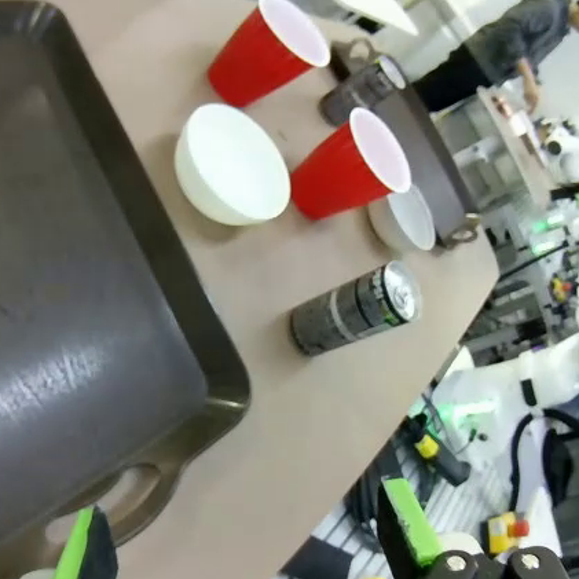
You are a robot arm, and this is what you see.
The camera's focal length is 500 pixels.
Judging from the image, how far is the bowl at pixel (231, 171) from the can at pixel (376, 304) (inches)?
6.3
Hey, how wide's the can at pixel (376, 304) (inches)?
1.9
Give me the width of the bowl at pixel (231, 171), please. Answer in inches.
4.2
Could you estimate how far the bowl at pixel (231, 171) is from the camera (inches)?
15.7
